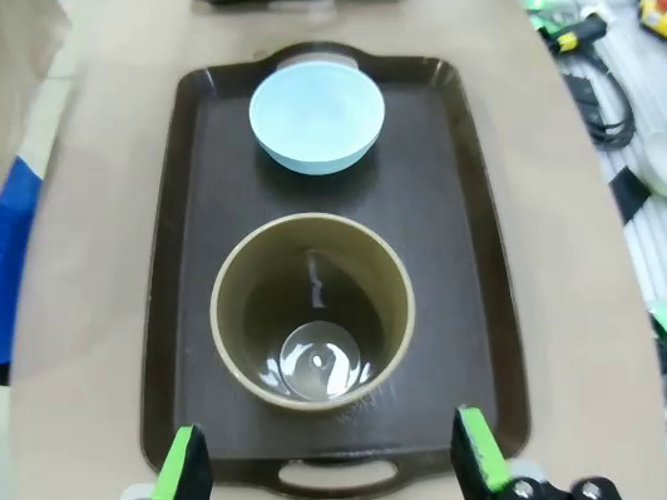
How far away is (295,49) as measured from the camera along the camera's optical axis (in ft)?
1.427

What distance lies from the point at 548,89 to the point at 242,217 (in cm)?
37.5

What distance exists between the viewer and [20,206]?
1.394 feet

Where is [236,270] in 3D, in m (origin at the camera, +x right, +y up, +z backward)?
(-0.045, -0.009, -0.206)

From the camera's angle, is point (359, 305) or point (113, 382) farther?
point (113, 382)

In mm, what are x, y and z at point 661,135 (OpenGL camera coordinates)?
(523, 186, -574)

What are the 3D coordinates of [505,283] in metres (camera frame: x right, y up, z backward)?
(0.137, -0.026, -0.344)

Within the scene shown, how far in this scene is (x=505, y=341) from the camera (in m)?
0.333

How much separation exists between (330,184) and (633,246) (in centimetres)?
45.2

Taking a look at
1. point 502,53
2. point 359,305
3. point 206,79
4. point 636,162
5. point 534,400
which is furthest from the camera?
point 636,162

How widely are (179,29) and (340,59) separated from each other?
22.3cm

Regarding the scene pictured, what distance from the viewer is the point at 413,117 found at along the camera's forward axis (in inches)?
17.23

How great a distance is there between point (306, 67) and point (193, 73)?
0.128 meters

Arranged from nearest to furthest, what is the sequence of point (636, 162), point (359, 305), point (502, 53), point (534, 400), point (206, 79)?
point (359, 305)
point (534, 400)
point (206, 79)
point (502, 53)
point (636, 162)

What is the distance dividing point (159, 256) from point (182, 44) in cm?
29.3

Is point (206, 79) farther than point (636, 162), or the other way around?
point (636, 162)

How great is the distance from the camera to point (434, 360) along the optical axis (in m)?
0.343

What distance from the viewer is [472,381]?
13.23 inches

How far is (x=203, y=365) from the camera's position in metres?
0.339

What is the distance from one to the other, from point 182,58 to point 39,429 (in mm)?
423

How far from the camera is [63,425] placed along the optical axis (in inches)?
12.43

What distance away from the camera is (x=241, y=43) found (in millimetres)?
488
